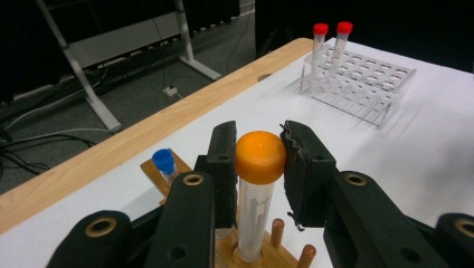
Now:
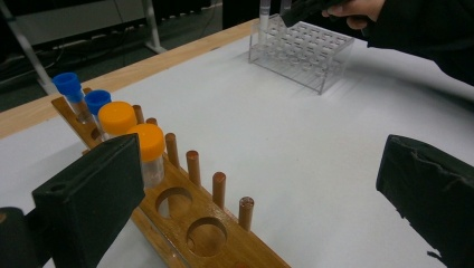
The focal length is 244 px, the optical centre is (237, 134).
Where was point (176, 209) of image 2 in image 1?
out of view
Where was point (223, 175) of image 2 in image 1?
[312, 249]
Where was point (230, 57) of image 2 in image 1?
[280, 88]
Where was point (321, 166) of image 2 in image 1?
hidden
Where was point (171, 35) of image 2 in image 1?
[203, 47]
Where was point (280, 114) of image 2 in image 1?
[340, 153]
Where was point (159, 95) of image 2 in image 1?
hidden
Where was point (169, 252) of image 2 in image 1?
out of view
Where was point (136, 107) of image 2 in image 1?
hidden
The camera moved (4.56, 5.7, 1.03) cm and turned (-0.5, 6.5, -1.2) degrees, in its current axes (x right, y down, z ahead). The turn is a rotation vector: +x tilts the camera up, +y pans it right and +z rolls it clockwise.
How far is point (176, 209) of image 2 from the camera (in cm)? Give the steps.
Match in image 1: out of view, so can't triangulate
Depth ≈ 15.7 cm
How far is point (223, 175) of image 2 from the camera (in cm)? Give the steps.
Match in image 1: (312, 249)
Lens distortion: small
Corrected for the turn = (312, 249) rotated by (0.5, -6.5, 1.2) degrees = (280, 245)
Parallax in y = 245 − 175 = 70 px
Pixels from centre = 245 − 134 = 111 px
Depth = (focal length × move down − pixels from centre × move ahead) ÷ parallax = (244 × 5.7 − 111 × 1.03) ÷ 70 = (1390.8 − 114.33) ÷ 70 = 1276.47 ÷ 70 = 18.2 cm
